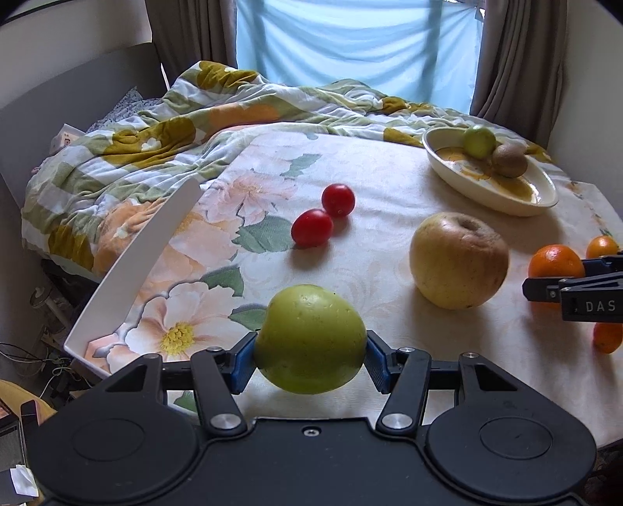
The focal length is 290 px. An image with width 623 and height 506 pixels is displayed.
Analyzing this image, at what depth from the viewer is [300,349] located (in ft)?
0.374

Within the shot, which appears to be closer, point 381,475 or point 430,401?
point 381,475

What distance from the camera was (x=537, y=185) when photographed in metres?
0.293

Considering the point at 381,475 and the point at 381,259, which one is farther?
the point at 381,259

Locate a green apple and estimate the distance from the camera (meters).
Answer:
(309, 334), 0.115 meters

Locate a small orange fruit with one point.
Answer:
(607,336)

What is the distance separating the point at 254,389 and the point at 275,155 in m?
0.282

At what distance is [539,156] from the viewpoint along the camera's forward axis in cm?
80.7

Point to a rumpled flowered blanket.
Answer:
(187, 129)

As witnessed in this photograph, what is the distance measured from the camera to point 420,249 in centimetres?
17.1

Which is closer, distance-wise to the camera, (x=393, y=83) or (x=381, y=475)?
(x=381, y=475)

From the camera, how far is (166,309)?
0.626 feet

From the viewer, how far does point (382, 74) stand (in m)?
1.211

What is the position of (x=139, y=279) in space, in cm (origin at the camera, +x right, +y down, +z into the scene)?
(-13.3, 0.5, 19.6)

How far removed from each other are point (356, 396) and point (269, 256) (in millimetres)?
124

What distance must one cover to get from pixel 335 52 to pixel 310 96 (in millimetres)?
648

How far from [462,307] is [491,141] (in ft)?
0.935

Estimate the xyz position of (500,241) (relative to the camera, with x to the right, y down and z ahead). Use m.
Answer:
(0.120, -0.020, 0.156)

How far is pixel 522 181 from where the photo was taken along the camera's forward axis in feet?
1.019

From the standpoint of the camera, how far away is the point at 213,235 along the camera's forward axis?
24.1 centimetres
